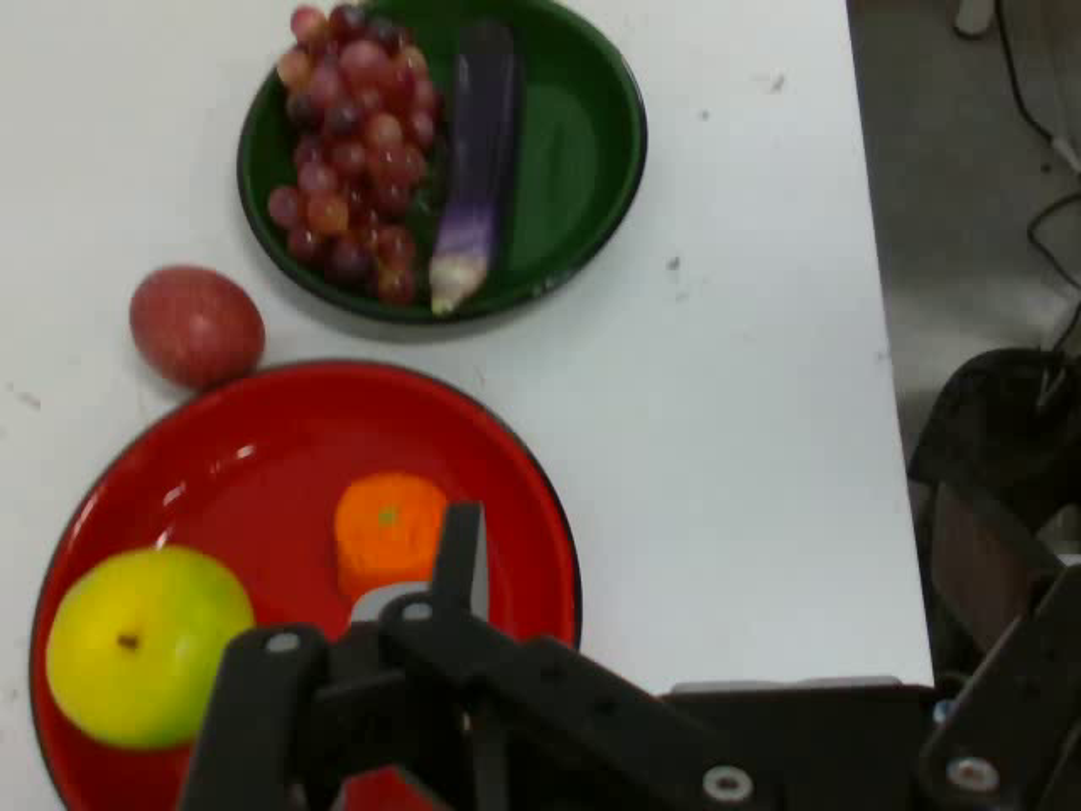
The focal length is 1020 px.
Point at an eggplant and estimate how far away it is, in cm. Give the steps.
Location: (490, 80)
Endpoints: (451, 165), (514, 173)
Size in pixels = sqrt((514 - 451)^2 + (173 - 165)^2) = 64 px
Physical size: about 3.5 cm
Depth = focal length * physical size / size in pixels = 1020 * 3.5 / 64 = 55.8 cm
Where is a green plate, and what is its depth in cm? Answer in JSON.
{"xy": [583, 122], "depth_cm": 58.3}
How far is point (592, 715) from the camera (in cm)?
10.6
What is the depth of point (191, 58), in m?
0.627
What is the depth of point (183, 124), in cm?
60.7
